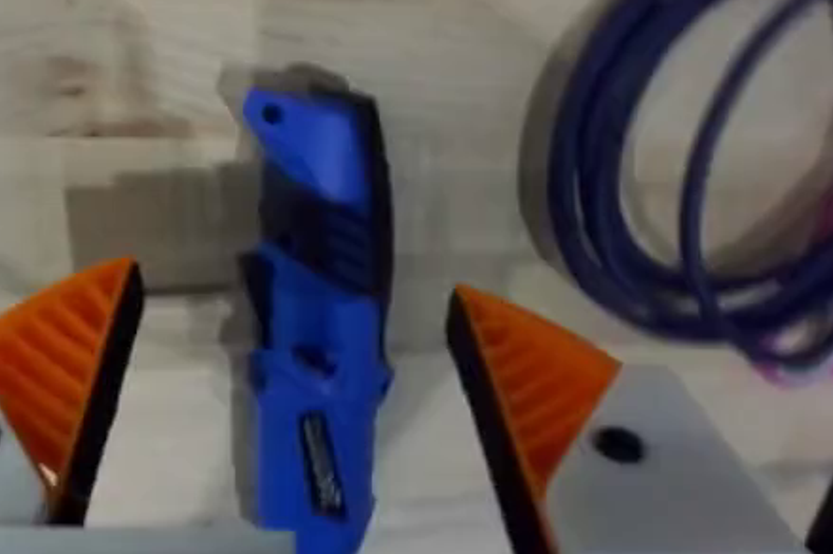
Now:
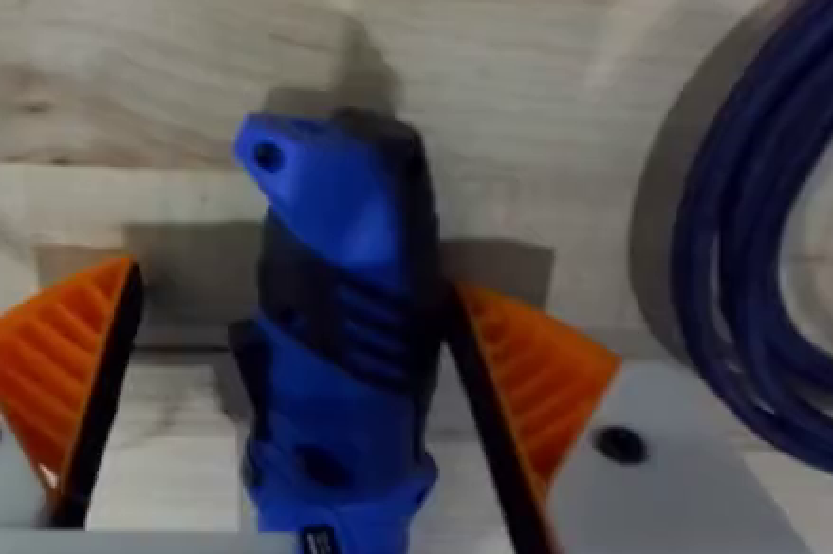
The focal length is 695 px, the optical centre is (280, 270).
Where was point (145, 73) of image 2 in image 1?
[163, 62]
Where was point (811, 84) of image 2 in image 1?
[627, 62]
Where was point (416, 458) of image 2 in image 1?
[380, 353]
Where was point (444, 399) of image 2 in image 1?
[392, 317]
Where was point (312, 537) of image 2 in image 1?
[308, 423]
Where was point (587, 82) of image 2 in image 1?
[483, 65]
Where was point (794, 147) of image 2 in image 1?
[621, 105]
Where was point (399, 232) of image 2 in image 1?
[367, 169]
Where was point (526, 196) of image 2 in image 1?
[446, 151]
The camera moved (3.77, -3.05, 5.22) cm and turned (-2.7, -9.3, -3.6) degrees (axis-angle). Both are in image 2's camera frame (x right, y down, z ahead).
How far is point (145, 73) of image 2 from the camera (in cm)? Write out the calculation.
Match in image 1: (163, 62)
Lens distortion: small
Corrected for the turn = (163, 62) rotated by (2.7, 9.3, 3.6) degrees = (290, 25)
Disparity in x = 290 − 145 = 145 px
Pixels from centre = 290 − 280 = 10 px
Depth = (focal length × move right − pixels from centre × move ahead) ÷ disparity = (695 × 3.77 − 10 × 5.22) ÷ 145 = (2620.15 − 52.2) ÷ 145 = 2567.95 ÷ 145 = 17.7 cm
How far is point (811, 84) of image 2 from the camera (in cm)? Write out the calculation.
Match in image 1: (627, 62)
Lens distortion: small
Corrected for the turn = (627, 62) rotated by (2.7, 9.3, 3.6) degrees = (805, 30)
Disparity in y = 30 − 84 = -54 px
Pixels from centre = 30 − 270 = -240 px
Depth = (focal length × move down − pixels from centre × move ahead) ÷ disparity = (695 × (-3.05) − (-240) × 5.22) ÷ (-54) = (-2119.75 − (-1252.8)) ÷ (-54) = -866.95 ÷ (-54) = 16.1 cm
